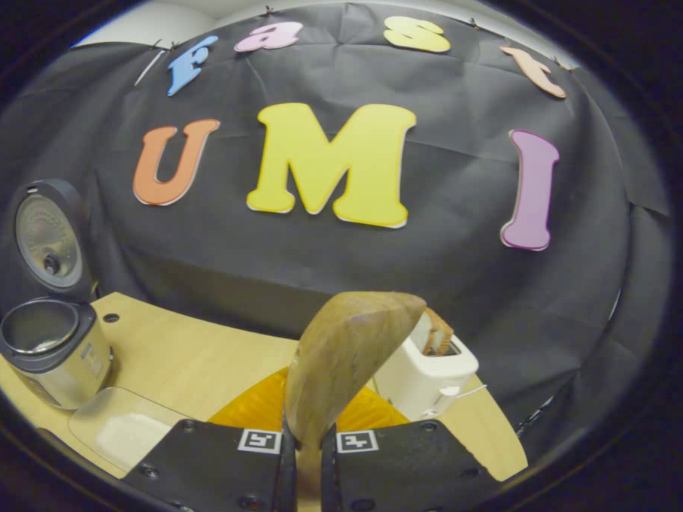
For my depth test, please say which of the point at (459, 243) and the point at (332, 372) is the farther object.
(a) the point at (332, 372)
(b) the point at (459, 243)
(b) the point at (459, 243)
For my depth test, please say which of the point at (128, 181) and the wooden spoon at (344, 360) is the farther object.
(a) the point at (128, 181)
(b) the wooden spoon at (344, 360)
(a) the point at (128, 181)
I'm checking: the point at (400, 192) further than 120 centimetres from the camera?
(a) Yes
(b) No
(b) No
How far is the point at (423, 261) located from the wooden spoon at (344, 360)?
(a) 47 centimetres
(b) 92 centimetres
(a) 47 centimetres
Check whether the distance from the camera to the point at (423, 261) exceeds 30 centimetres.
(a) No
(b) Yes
(b) Yes
